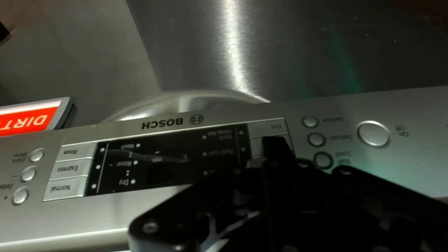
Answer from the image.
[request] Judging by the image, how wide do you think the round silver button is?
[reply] 0.9 inches
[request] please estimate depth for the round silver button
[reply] 7.3 inches
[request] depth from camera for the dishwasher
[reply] 13.1 inches
